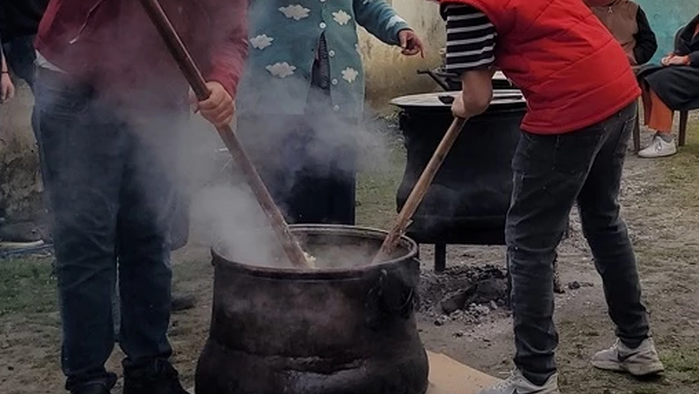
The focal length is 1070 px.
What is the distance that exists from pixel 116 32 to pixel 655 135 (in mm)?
6674

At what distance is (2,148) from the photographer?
6.94m

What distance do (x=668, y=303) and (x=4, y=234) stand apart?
375cm

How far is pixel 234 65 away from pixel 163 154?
0.39 meters

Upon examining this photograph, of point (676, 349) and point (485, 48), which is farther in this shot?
point (676, 349)

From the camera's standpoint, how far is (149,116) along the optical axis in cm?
363

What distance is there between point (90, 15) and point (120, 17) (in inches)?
3.7

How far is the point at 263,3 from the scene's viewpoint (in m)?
4.79

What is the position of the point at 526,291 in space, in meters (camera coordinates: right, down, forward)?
(0.61, 0.33, 3.67)

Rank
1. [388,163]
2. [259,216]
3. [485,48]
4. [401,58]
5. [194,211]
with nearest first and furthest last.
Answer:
1. [485,48]
2. [259,216]
3. [194,211]
4. [388,163]
5. [401,58]

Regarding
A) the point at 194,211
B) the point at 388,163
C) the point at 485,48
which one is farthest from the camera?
the point at 388,163

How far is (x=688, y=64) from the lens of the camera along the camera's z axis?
8.94 m

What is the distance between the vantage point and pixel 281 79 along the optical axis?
475 cm

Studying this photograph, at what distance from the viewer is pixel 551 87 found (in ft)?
11.2

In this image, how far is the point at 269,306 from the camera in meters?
3.45

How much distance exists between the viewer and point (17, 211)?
702 centimetres

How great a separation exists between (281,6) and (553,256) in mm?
1800

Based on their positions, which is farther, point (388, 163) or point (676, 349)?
point (388, 163)

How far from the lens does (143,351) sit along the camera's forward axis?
12.8ft

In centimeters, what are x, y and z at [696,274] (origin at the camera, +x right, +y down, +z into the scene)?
(182, 42, 547)

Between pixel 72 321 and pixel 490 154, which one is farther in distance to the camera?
pixel 490 154

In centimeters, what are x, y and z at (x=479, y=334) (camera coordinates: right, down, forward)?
(57, 59, 467)

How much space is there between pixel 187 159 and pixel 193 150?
5 cm
